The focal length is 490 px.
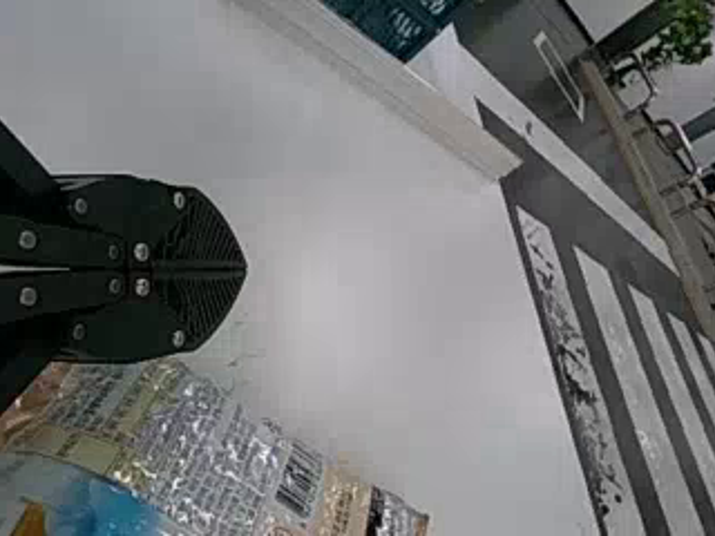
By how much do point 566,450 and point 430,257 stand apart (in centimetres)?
23.6

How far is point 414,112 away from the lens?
0.55m

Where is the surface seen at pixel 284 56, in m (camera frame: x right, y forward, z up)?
(-0.065, 0.441, 0.191)

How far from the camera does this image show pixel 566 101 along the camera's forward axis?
207.37 inches

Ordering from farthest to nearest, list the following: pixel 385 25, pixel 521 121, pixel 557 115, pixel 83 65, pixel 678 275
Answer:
pixel 678 275 → pixel 557 115 → pixel 521 121 → pixel 385 25 → pixel 83 65

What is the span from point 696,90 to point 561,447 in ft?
44.21

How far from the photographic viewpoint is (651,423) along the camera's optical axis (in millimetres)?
2814

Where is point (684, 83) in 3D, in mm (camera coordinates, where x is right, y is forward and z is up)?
(7397, 10384, 4175)

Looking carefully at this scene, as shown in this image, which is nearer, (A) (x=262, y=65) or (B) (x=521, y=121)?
(A) (x=262, y=65)

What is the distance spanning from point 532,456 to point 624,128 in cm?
764.9

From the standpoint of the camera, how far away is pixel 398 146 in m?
0.51

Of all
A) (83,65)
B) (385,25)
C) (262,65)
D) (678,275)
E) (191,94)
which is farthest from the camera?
(678,275)

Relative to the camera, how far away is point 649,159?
6931 millimetres

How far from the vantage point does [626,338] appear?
10.374 feet

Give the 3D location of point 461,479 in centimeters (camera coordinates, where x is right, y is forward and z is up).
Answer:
(7.7, 35.2, -15.5)

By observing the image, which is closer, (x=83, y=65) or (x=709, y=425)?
(x=83, y=65)

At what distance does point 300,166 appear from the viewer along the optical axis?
1.274 feet

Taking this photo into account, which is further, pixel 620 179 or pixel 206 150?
pixel 620 179

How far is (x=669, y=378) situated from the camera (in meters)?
3.49

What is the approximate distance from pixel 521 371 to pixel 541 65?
5.59 m

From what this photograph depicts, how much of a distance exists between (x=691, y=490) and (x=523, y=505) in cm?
327.0

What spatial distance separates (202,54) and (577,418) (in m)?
2.31

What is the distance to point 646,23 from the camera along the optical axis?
8.68 metres
